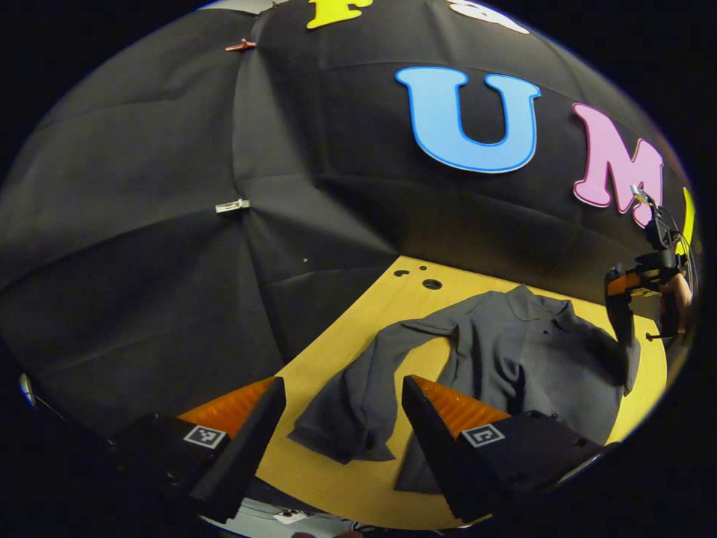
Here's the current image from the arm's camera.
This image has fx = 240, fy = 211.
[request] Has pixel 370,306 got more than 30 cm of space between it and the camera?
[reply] Yes
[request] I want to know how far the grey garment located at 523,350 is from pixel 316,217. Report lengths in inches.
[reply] Around 25.4 in
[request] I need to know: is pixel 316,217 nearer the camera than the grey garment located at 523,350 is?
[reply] No
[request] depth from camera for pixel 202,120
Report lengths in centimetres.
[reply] Around 40.5 cm
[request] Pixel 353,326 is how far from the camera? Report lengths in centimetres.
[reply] Around 44.1 cm
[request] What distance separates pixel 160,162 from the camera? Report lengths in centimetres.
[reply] Around 35.2 cm
